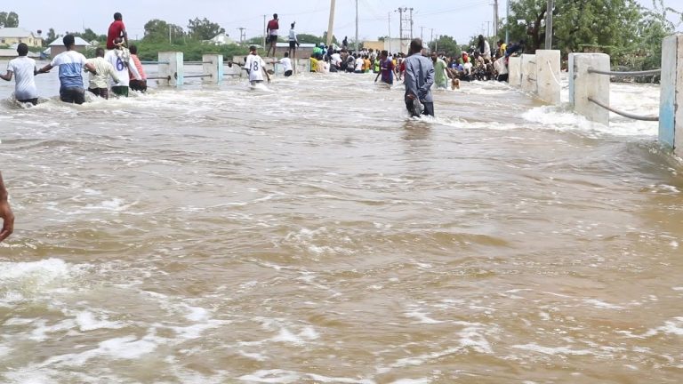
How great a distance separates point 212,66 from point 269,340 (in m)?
25.2

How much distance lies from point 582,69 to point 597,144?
123 inches

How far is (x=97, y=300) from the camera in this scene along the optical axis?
4328 mm

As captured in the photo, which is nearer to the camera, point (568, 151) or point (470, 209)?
point (470, 209)

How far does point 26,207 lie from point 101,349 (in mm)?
3419

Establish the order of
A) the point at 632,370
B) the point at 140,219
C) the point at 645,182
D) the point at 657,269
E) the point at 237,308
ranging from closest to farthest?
1. the point at 632,370
2. the point at 237,308
3. the point at 657,269
4. the point at 140,219
5. the point at 645,182

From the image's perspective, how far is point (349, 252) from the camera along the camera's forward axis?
5.39 m

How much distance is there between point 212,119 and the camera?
48.0 ft

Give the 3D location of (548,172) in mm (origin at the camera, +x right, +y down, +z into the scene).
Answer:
(2049, -189, 8688)

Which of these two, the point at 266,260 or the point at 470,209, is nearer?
the point at 266,260

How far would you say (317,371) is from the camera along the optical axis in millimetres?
3486

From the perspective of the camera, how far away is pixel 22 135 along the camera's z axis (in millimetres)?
11773

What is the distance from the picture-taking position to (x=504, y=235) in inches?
230

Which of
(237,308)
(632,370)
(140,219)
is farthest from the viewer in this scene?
(140,219)

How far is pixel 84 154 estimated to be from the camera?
9.91 meters

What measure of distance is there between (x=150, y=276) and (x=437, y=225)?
216 cm

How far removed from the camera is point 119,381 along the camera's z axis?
131 inches

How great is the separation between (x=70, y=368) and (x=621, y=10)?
44.2 m

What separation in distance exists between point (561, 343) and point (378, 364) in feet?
2.74

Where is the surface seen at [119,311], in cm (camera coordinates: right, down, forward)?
(-106, 57, 418)

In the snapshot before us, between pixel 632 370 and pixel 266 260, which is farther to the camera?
pixel 266 260

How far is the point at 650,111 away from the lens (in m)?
17.3

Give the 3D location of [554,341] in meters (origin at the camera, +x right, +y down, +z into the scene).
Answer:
(0.93, 0.65, 3.81)
